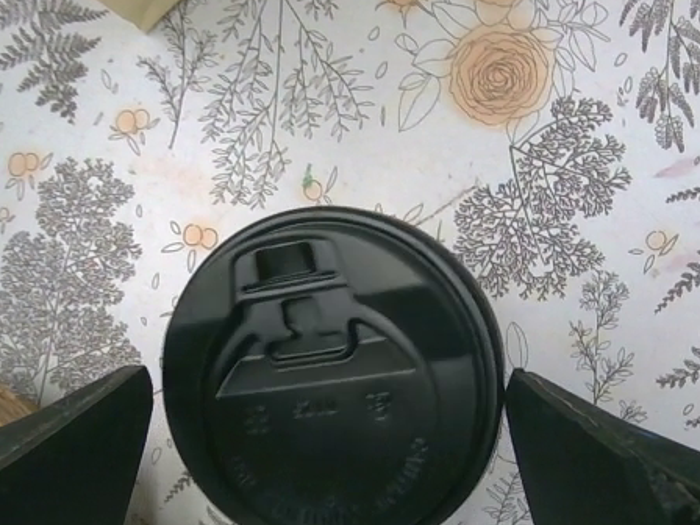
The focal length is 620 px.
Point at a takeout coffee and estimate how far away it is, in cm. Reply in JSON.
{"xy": [332, 377], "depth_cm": 14.7}
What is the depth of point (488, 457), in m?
0.150
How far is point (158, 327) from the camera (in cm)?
28.3
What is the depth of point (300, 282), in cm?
14.6
